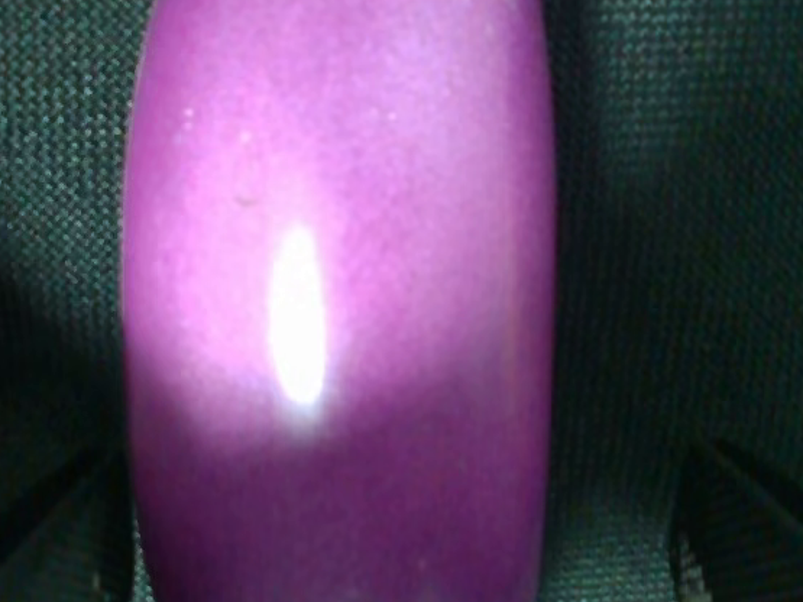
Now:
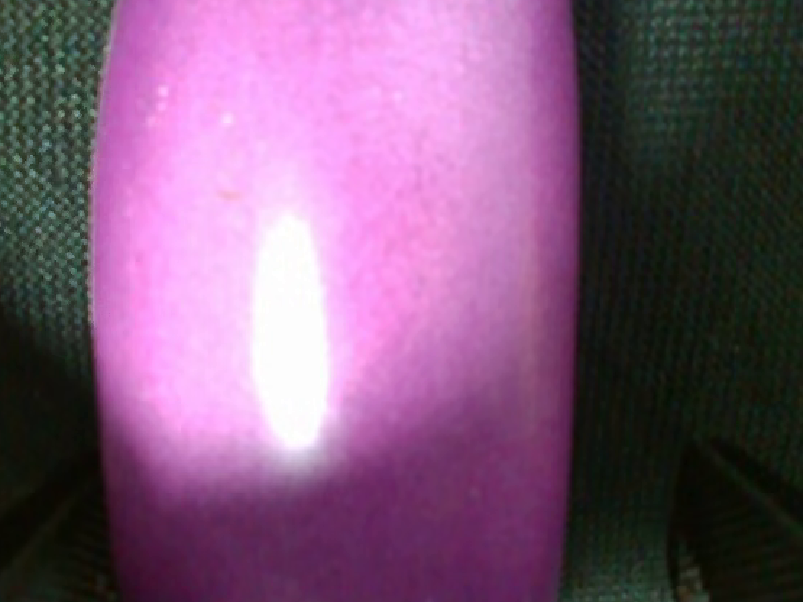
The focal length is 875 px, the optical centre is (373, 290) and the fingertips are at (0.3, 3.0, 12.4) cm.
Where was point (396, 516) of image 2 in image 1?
[392, 486]
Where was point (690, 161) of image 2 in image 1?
[661, 174]
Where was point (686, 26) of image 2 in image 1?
[655, 52]
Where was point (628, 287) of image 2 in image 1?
[605, 289]
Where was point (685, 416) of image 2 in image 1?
[660, 409]
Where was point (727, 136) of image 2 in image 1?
[694, 151]
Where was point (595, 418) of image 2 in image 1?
[577, 412]
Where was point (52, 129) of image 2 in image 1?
[80, 146]
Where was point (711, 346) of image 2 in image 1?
[683, 344]
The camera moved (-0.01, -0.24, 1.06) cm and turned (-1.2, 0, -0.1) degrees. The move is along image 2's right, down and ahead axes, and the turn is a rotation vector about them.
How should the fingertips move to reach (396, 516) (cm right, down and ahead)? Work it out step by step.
Match in image 1: (392, 486)
Lens distortion: small
Without the rotation = (392, 486) rotated by (1.2, 0, 0.1) degrees = (392, 467)
Disparity in y = 467 - 516 = -49 px
Pixels from centre = 467 - 290 = 177 px
Depth = (focal length * move down - pixels from centre * move ahead) / disparity = (875 * (-0.24) - 177 * 1.06) / (-49) = (-210 - 187.62) / (-49) = -397.62 / (-49) = 8.1 cm
Right of the camera = (x - centre x) * depth / focal length = (396 - 373) * 8.1 / 875 = 0.2 cm
Down from the camera = (y - centre y) * depth / focal length = (516 - 290) * 8.1 / 875 = 2.1 cm
Offset = (right, down, depth) - fingertips = (0.2, 2.1, 8.1) - (0.3, 3.0, 12.4) = (-0.1, -0.9, -4.3) cm
Between the fingers? no
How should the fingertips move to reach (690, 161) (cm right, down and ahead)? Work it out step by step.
Match in image 1: (661, 174)
Lens distortion: small
Without the rotation = (661, 174) rotated by (1.2, 0, 0.1) degrees = (662, 156)
Disparity in x = 662 - 690 = -28 px
Pixels from centre = 662 - 373 = 289 px
Depth = (focal length * move right - pixels from centre * move ahead) / disparity = (875 * (-0.01) - 289 * 1.06) / (-28) = (-8.75 - 306.34) / (-28) = -315.09 / (-28) = 11.3 cm
Right of the camera = (x - centre x) * depth / focal length = (690 - 373) * 11.3 / 875 = 4.1 cm
Down from the camera = (y - centre y) * depth / focal length = (161 - 290) * 11.3 / 875 = -1.7 cm
Offset = (right, down, depth) - fingertips = (4.1, -1.7, 11.3) - (0.3, 3.0, 12.4) = (3.8, -4.7, -1.1) cm
Between the fingers? no
